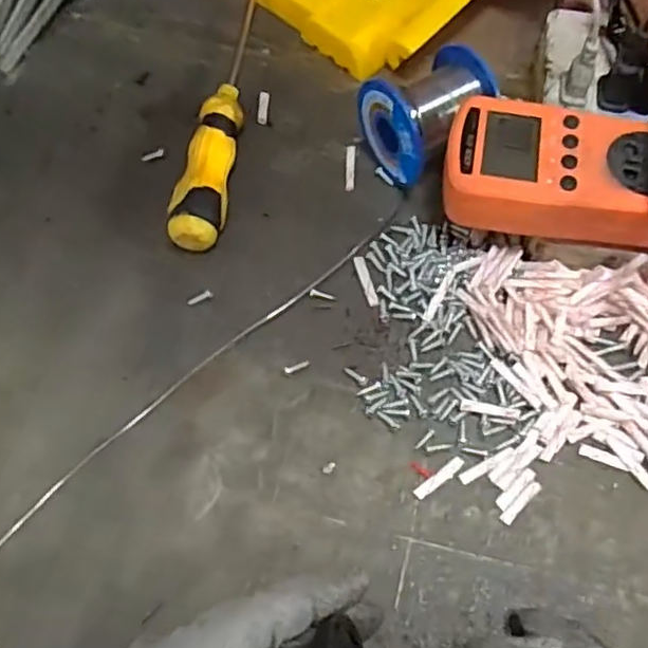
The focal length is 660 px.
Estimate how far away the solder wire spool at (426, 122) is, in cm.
39.2
